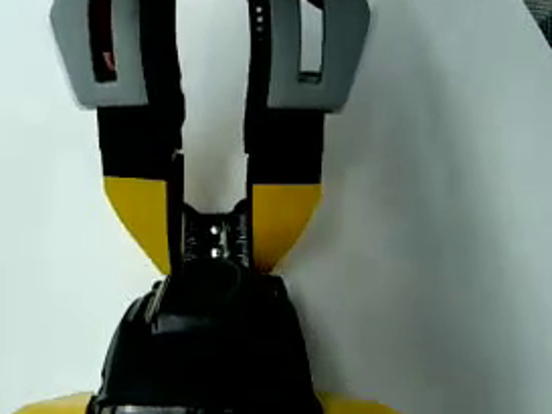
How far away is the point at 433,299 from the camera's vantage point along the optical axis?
161 millimetres

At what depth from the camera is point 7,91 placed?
0.626 feet

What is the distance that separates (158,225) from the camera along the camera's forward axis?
13.8cm

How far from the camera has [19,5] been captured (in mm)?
216

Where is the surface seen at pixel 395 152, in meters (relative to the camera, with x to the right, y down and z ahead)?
(0.053, -0.023, 0.183)

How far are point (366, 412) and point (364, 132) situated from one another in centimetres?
12.6

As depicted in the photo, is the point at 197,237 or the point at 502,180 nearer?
the point at 197,237

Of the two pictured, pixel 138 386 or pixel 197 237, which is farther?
pixel 197 237

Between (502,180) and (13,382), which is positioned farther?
(502,180)

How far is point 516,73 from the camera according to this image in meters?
0.205

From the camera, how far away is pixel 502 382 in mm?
149

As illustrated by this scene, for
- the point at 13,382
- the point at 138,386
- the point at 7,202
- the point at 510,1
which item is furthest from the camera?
the point at 510,1

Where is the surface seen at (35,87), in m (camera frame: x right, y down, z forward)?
(-0.123, -0.062, 0.192)

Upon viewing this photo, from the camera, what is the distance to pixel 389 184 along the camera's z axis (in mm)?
178

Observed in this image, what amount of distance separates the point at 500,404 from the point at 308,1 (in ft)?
0.538

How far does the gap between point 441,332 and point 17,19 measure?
11.13 inches

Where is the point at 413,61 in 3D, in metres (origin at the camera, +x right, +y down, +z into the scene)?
(0.071, -0.073, 0.202)

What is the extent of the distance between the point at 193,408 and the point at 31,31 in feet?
0.762

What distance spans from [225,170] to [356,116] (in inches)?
2.53

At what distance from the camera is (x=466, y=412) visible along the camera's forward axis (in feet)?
0.476

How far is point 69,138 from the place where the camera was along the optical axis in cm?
18.1

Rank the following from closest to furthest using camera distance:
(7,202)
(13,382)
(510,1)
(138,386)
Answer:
(138,386)
(13,382)
(7,202)
(510,1)

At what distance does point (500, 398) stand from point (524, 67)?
0.568ft
